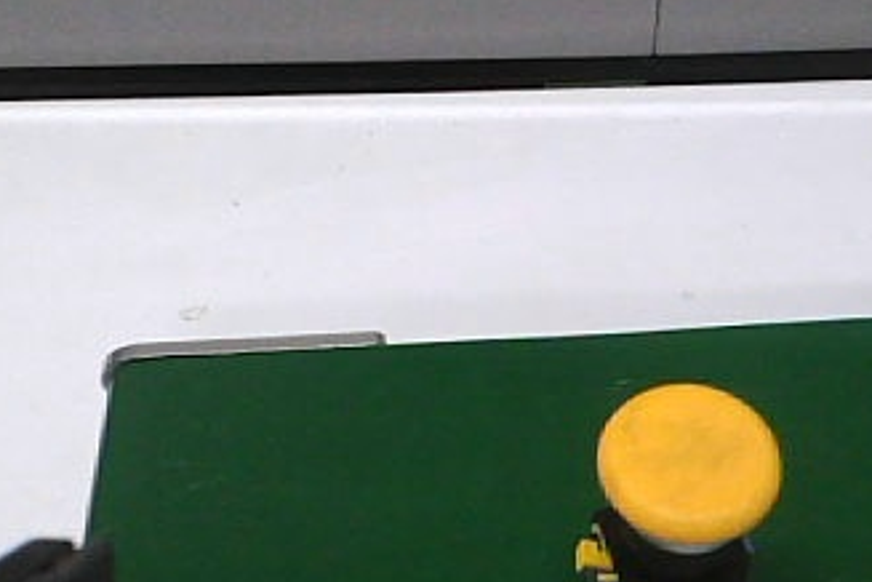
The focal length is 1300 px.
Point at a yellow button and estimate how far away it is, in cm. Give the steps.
Pixel: (689, 460)
Edges: (598, 465), (780, 465)
Span in the image = 780 - 598 = 182 px
Physical span ≈ 3.7 cm
Distance from the camera = focal length · physical span / span in the image = 1300 · 3.7 / 182 = 26.4 cm
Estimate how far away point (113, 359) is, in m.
0.372
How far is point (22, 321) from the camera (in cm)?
46.4
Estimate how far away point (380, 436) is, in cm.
35.8
